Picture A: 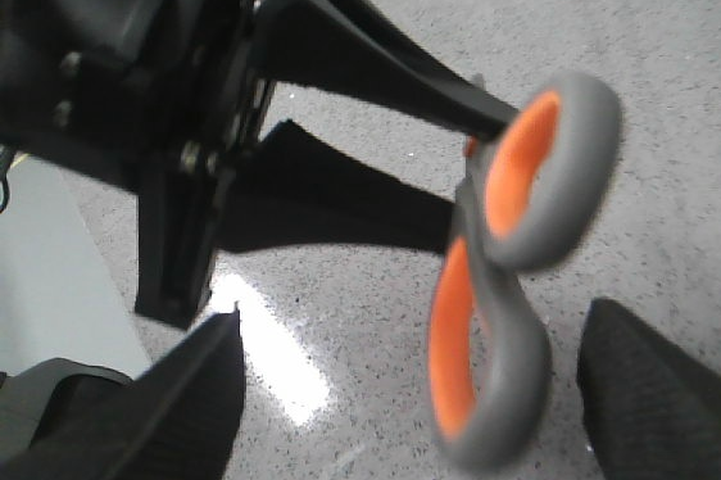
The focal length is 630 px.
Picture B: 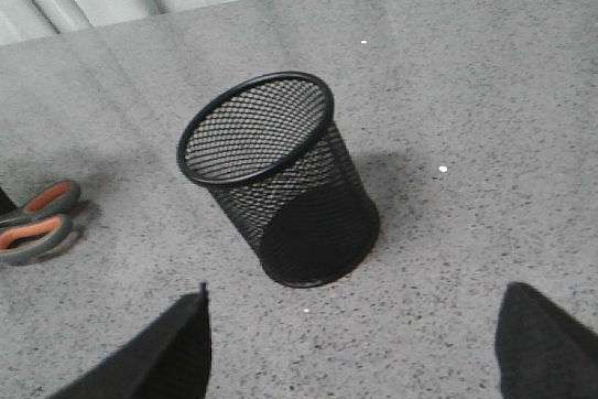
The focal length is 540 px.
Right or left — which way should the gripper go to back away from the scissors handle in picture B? right
